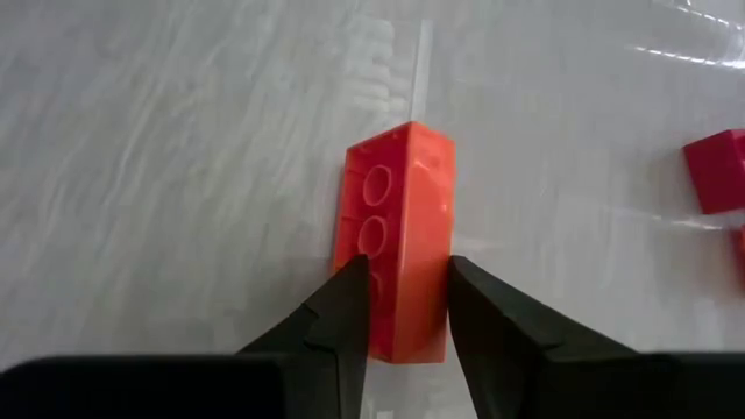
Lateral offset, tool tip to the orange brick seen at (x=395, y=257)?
0.4 cm left
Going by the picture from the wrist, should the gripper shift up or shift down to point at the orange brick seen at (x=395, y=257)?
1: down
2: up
2
